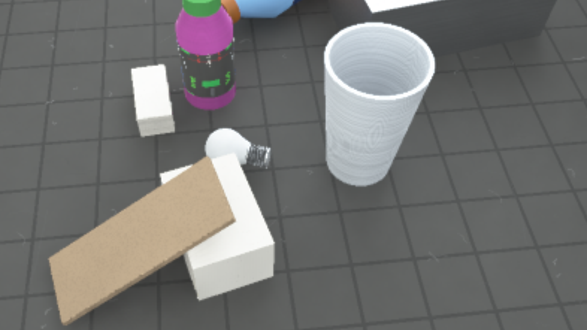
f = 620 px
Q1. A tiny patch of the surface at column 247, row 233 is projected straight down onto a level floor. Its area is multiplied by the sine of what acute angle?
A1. around 90°

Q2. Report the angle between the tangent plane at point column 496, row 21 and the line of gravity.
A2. around 0°

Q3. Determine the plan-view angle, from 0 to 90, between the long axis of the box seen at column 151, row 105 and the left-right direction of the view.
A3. around 77°

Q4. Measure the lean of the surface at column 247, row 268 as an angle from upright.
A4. around 0°

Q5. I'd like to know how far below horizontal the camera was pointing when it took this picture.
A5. around 52°

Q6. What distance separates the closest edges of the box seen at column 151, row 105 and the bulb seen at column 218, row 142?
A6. around 39 millimeters

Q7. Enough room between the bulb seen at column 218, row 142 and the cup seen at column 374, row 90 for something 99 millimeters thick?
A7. nope

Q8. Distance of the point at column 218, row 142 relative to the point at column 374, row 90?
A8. around 130 millimeters

